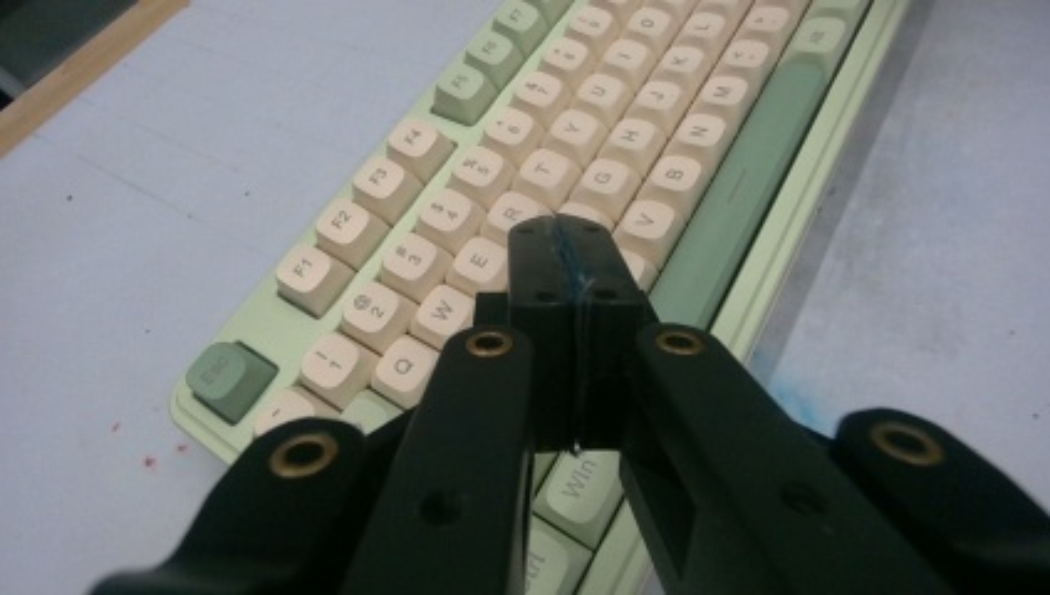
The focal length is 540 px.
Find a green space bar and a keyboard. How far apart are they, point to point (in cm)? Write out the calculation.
Green space bar: pixel (704, 261), depth ≈ 14.8 cm
Keyboard: pixel (650, 117), depth ≈ 17.8 cm
Gap in the image plane ≈ 5.0 cm
Depth gap = 17.8 − 14.8 = 3.0 cm
Straight-line distance = √(gap in the image plane² + depth gap²) = √(5.0² + 3.0²) = 5.8 cm
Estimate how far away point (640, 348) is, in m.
0.076
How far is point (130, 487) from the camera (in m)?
0.181
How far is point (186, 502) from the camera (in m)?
0.175
